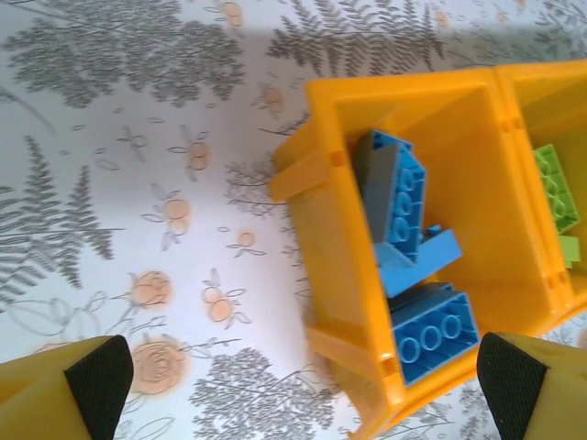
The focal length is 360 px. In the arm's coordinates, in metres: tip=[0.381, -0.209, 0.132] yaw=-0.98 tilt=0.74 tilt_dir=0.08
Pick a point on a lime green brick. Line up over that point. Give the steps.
Lime green brick: pixel (563, 208)
Going straight down, the gripper lands at: (217, 317)
Gap right in the picture ≈ 0.248 m
Gap up in the picture ≈ 0.070 m
Picture right, in the arm's axes = (cos(yaw), sin(yaw)) = (cos(-0.98), sin(-0.98)) = (0.557, -0.830)
Picture up, in the arm's axes = (-sin(yaw), cos(yaw)) = (0.830, 0.557)
Move = gap right * picture right + gap up * picture up = 0.248 * (0.557, -0.830) + 0.070 * (0.830, 0.557) = (0.196, -0.167) m
Target = tip + move = (0.381, -0.209) + (0.196, -0.167) = (0.577, -0.376) m
Length of the move = sqrt(0.196^2 + (-0.167)^2) = 0.257 m
Lined up before the move (within 0.02 m)? 0.257 >= 0.02, so no
